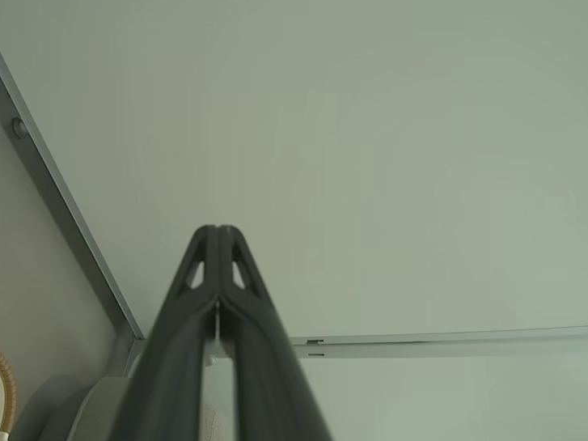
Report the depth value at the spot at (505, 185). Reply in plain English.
Its depth is about 25.8 in.
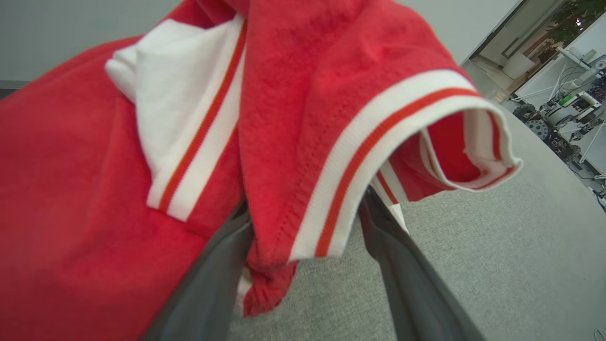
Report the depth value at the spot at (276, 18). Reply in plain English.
Its depth is about 3.0 in.
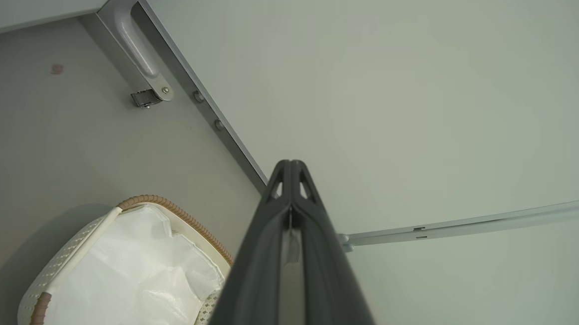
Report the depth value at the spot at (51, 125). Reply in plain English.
Its depth is about 15.2 in.
